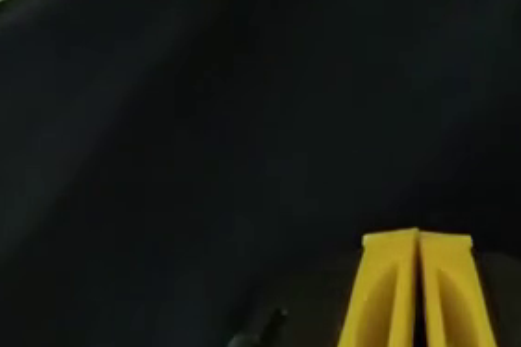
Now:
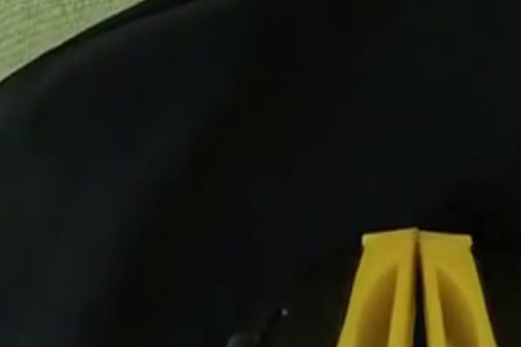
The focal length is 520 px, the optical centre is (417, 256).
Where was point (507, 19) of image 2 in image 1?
out of view
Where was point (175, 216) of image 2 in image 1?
[157, 94]
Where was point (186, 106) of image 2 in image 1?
[173, 18]
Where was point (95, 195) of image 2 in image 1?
[92, 77]
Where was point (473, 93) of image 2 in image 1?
[392, 27]
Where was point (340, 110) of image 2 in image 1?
[291, 30]
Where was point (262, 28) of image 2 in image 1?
out of view
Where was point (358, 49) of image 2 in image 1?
out of view
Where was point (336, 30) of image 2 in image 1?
out of view
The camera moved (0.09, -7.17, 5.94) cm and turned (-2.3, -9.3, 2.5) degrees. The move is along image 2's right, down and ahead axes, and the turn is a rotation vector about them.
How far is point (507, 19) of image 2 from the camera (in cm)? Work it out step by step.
In image 1: out of view, so can't triangulate
Estimated depth ≈ 21.7 cm
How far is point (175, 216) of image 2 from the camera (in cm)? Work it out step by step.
In image 1: (157, 94)
Lens distortion: too large to triangulate
Estimated depth ≈ 19.7 cm
